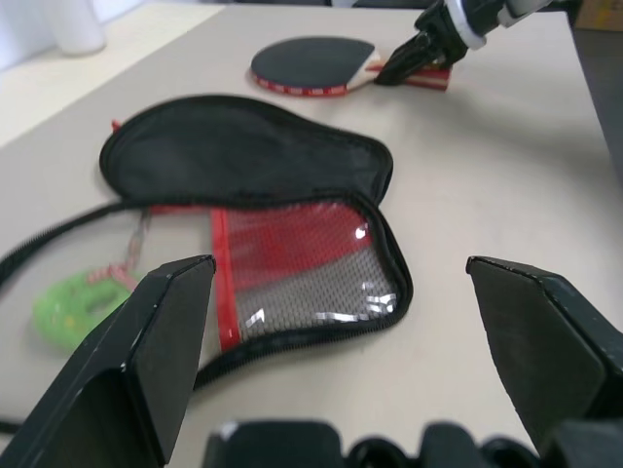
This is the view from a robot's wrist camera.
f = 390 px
Estimate depth: the point at (547, 302). Round it. Tell me briefly.
Answer: The point at (547, 302) is at a depth of 0.07 metres.
How far would I have to move to get from the point at (283, 331) to the point at (301, 350) in a straight line? Round it. Answer in a sentence.
Answer: The actual distance between the point at (283, 331) and the point at (301, 350) is close to 0.02 metres.
Can you estimate how far the point at (189, 245) is from the point at (547, 302)? Round it. Answer in a sentence.
Answer: The vector from the point at (547, 302) to the point at (189, 245) has a length of 0.24 metres.
Which one is deeper in the image, the point at (189, 245) or the point at (301, 350)? Answer in a sentence.
Answer: Comparing the point at (189, 245) and the point at (301, 350), the more distant object is the point at (189, 245).
Range to the point at (583, 359)? Round it. Answer in a sentence.
Answer: Seen from the camera, the point at (583, 359) lies at a depth of 0.06 metres.
Report the depth value at the point at (462, 103). Round it. Answer in a sentence.
Answer: Measured from the camera, the point at (462, 103) is 0.41 metres away.
Depth of the point at (327, 183) from the viewer? Round it. Tell me briefly.
Answer: The depth of the point at (327, 183) is 0.32 metres.
what is distance of the point at (283, 331) to the camera
Round it. Answer in a sentence.
Answer: In this image, the depth of the point at (283, 331) is roughly 0.21 metres.
